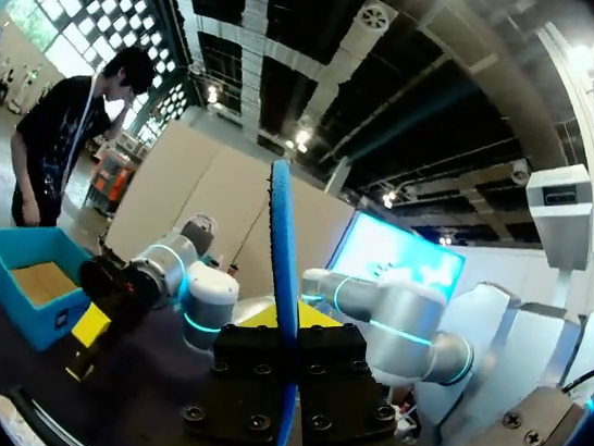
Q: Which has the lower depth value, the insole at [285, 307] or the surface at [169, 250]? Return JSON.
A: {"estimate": "insole at [285, 307]"}
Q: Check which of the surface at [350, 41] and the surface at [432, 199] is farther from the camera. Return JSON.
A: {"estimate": "surface at [432, 199]"}
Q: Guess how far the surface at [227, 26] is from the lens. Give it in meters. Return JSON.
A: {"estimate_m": 4.33}
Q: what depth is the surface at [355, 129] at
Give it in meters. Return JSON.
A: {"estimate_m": 6.61}
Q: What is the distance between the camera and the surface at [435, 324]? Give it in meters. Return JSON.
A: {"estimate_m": 0.29}
